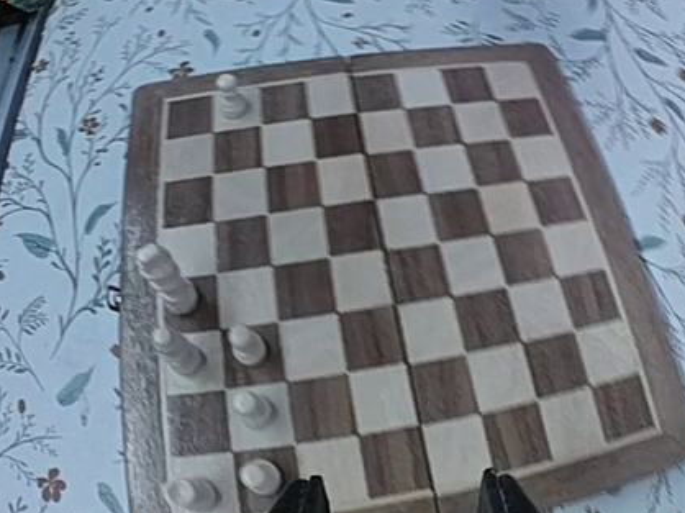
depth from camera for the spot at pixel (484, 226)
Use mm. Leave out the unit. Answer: 295
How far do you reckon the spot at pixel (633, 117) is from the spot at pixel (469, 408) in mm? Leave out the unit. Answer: 253
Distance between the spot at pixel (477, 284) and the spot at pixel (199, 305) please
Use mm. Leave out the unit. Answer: 143
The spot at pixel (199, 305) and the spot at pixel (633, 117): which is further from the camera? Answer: spot at pixel (633, 117)
